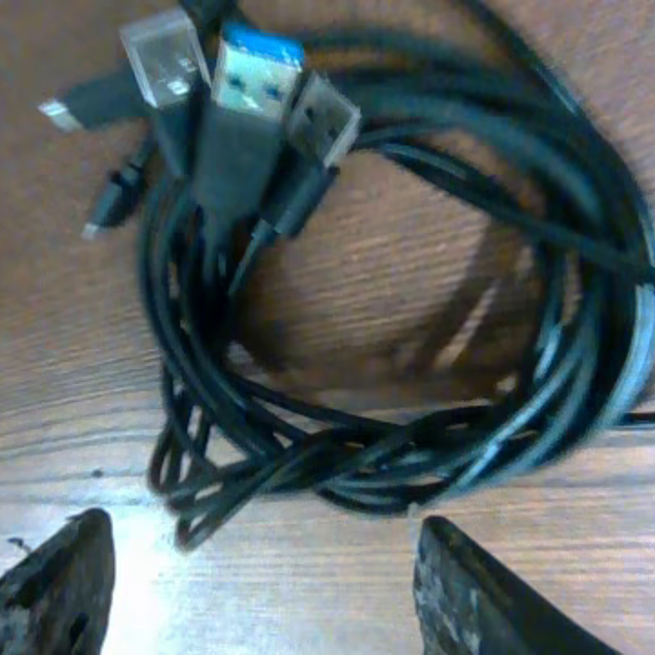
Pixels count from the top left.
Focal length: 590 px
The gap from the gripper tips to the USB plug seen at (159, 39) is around 4 inches.
